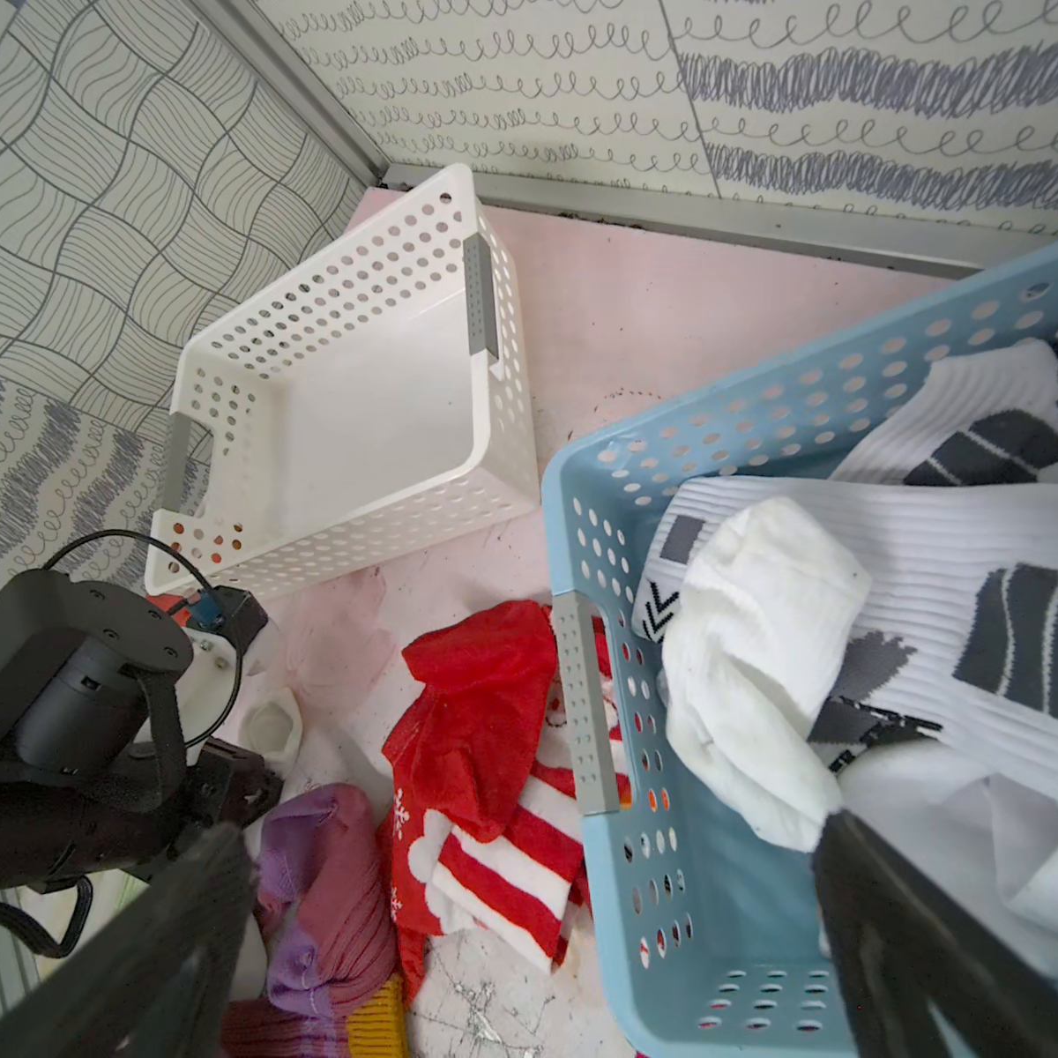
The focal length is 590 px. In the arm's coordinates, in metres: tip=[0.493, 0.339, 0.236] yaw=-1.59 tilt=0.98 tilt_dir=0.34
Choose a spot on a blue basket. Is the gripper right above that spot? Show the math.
Blue basket: pixel (729, 927)
Where the gripper would land: (745, 825)
Gap right in the picture ≈ -0.011 m
Gap up in the picture ≈ -0.036 m
Picture right, in the arm's axes = (cos(yaw), sin(yaw)) = (cos(-1.59), sin(-1.59)) = (-0.019, -1.000)
Picture up, in the arm's axes = (-sin(yaw), cos(yaw)) = (1.000, -0.019)
Move = gap right * picture right + gap up * picture up = -0.011 * (-0.019, -1.000) + (-0.036) * (1.000, -0.019) = (-0.036, 0.012) m
Target = tip + move = (0.493, 0.339) + (-0.036, 0.012) = (0.457, 0.351) m
Length of the move = sqrt((-0.036)^2 + 0.012^2) = 0.038 m
Lined up (within 0.02 m)? 0.038 >= 0.02, so no
